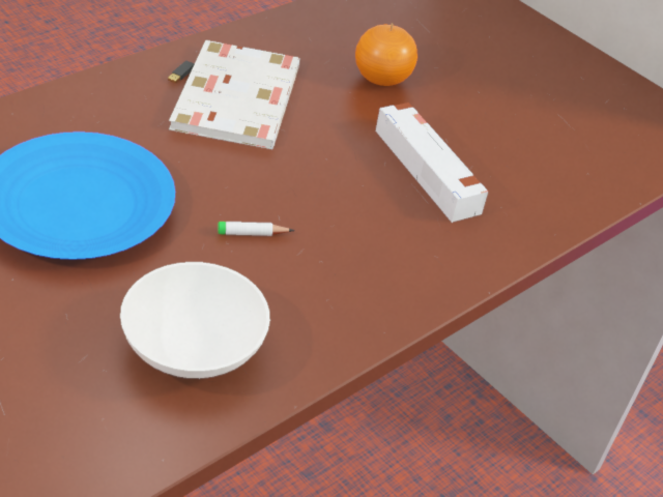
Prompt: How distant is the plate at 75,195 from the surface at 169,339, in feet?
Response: 0.8 feet

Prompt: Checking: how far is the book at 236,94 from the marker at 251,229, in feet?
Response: 0.8 feet

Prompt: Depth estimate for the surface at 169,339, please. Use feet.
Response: 3.5 feet

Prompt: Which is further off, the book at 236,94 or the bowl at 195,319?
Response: The book

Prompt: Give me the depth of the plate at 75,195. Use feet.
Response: 3.9 feet

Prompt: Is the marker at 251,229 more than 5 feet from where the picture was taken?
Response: No

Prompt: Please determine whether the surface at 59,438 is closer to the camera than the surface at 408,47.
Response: Yes

